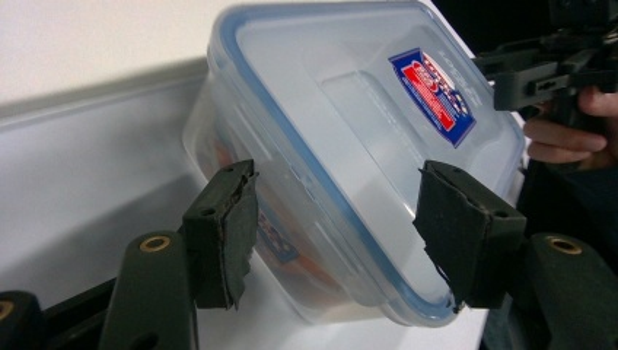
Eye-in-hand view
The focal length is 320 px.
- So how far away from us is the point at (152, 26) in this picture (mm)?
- 149mm
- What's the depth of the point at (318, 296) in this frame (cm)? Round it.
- 12cm
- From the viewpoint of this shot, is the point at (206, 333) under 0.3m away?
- yes
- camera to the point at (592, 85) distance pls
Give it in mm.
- 212mm
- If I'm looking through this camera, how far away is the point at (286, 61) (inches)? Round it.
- 4in
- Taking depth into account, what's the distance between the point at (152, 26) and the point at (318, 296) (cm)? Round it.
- 14cm
